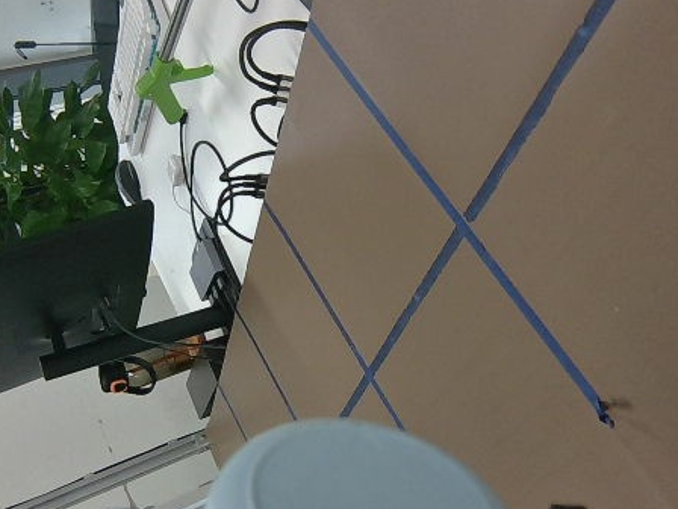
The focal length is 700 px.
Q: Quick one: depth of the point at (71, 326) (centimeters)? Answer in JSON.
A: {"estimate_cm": 112.1}
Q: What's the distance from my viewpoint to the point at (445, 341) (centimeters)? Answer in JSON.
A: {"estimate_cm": 57.8}
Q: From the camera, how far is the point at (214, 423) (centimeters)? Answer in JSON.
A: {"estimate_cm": 127.2}
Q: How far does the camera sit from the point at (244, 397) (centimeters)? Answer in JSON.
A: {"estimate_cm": 107.8}
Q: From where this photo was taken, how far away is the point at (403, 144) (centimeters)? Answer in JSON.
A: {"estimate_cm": 55.5}
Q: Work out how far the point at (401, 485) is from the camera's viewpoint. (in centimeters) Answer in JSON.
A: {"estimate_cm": 12.4}
